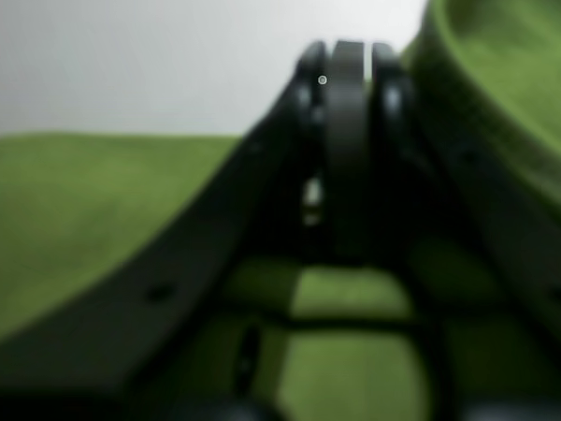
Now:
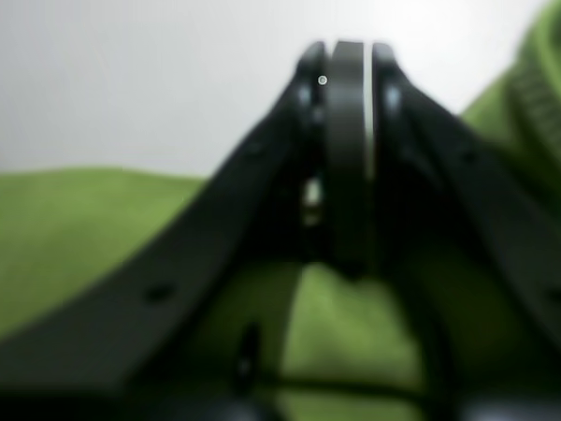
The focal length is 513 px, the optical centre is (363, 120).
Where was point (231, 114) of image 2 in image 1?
hidden
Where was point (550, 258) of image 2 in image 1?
on the gripper
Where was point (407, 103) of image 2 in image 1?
on the gripper
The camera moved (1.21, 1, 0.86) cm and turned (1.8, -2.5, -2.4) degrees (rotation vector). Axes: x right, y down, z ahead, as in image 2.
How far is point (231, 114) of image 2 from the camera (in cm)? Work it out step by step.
Same point in image 1: hidden, so can't triangulate
Depth by eye: about 13.4 cm
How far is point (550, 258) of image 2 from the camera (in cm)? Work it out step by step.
Same point in image 1: it moves with the camera, so can't triangulate
Depth by eye: about 6.3 cm
